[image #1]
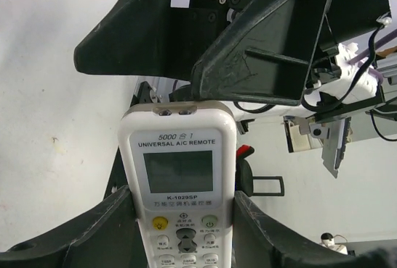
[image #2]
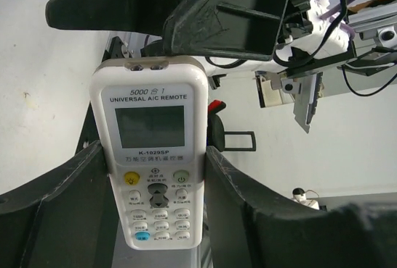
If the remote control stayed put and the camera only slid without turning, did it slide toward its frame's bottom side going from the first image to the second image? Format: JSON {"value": "yes"}
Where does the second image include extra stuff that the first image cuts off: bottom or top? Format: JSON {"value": "bottom"}
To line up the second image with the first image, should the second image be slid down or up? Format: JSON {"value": "down"}
